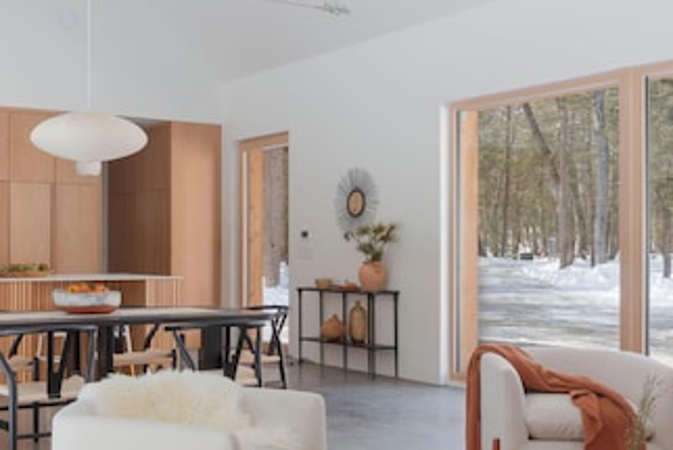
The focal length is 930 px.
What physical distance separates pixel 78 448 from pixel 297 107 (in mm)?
6805

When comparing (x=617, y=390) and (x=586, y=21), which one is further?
(x=586, y=21)

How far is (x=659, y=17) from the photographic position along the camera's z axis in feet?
20.1

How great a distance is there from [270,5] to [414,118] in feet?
6.12

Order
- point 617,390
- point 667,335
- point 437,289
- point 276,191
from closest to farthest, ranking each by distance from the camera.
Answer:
point 617,390 → point 667,335 → point 437,289 → point 276,191

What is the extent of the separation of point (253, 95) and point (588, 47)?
4172 mm

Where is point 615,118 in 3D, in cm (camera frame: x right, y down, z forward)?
(189, -72, 650)

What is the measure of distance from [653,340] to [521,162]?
5.54 feet

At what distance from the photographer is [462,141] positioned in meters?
7.54

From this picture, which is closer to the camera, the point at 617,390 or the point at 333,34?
the point at 617,390

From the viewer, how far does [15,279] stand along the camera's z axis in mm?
7278

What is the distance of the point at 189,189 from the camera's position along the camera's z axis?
32.7 ft

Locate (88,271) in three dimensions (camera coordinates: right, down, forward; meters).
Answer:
(-2.62, 0.49, 9.60)

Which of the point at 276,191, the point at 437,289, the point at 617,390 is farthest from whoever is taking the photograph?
the point at 276,191

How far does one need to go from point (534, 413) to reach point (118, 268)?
7740mm

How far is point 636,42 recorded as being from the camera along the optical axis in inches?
246

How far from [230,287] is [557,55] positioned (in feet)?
15.6

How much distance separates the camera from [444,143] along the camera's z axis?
756 cm

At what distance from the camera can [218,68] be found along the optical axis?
10.0 m

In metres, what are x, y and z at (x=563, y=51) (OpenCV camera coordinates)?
(1.58, -1.22, 6.70)

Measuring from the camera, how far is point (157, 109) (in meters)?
9.75

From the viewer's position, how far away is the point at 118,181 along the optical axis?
1091 cm

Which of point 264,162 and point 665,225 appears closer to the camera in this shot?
point 665,225
